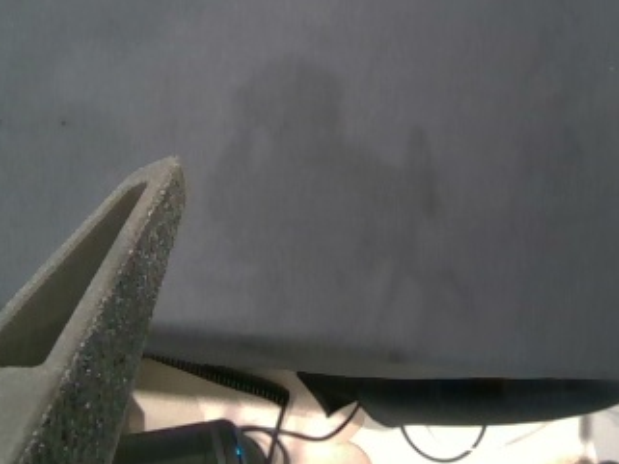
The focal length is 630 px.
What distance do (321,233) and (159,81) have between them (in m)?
0.131

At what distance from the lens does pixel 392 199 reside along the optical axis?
0.381 metres

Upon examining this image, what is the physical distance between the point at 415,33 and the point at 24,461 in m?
0.379

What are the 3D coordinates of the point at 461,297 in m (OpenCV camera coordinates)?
(0.093, 0.040, 0.376)

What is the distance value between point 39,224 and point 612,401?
0.375 m

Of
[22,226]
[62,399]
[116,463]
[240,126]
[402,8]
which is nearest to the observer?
[62,399]

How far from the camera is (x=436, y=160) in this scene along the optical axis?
389mm

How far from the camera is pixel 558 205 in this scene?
0.394 meters

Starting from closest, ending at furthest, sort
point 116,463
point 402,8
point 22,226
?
point 116,463 → point 22,226 → point 402,8

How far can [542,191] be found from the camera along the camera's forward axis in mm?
394

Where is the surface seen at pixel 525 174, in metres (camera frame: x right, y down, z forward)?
(0.141, -0.038, 0.394)

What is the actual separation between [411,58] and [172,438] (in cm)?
28.1

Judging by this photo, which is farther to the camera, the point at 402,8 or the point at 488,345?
the point at 402,8

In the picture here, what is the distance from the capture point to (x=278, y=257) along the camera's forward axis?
367 mm

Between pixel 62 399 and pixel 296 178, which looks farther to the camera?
pixel 296 178

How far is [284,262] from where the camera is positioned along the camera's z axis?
14.45 inches

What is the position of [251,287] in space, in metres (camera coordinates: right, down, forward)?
(-0.032, 0.031, 0.362)

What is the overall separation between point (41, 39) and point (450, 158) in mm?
252

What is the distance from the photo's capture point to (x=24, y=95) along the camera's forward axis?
36.4 centimetres

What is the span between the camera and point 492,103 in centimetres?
40.1

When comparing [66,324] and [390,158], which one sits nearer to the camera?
[66,324]

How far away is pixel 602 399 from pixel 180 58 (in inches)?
13.93

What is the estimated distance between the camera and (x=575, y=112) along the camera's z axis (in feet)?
1.334
